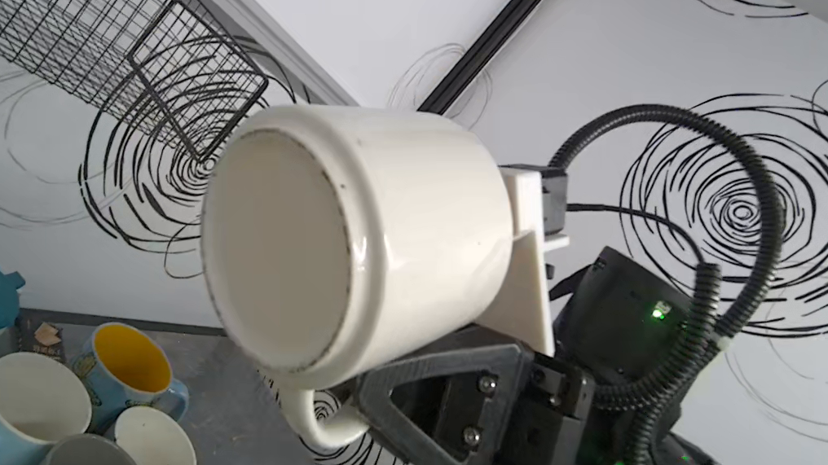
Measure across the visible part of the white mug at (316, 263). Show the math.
Actual size ≈ 9.8 cm
Edge pixels: (237, 344), (456, 124)
Size in pixels = sqrt((456 - 237)^2 + (344 - 124)^2) = 310 px
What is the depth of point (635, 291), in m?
0.288
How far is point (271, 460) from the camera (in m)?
0.761
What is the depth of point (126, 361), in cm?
53.3
